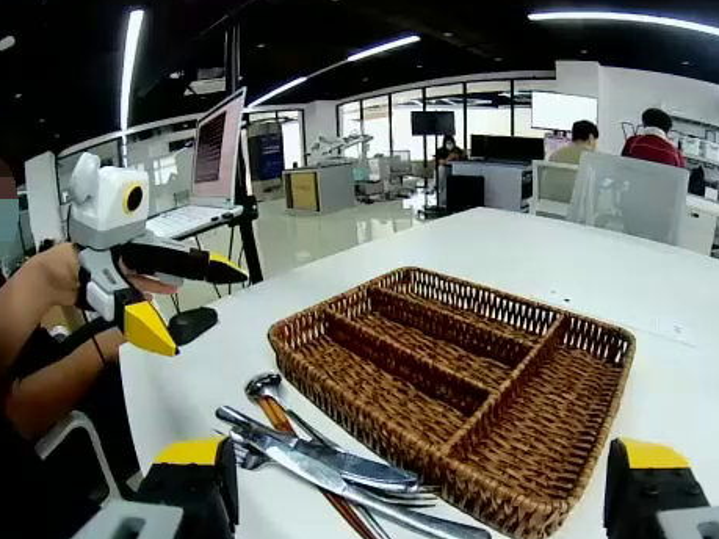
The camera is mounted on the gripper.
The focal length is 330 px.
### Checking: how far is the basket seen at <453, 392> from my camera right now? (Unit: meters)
Around 0.278 m.

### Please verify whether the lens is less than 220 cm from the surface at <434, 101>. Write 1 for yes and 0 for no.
0

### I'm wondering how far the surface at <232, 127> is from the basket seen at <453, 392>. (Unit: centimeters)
About 61.7 cm apart.

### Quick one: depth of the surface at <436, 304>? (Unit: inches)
Estimated at 18.7 in.

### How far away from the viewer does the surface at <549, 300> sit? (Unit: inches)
Estimated at 18.1 in.

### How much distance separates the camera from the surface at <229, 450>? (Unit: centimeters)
Looks like 9.4 cm.

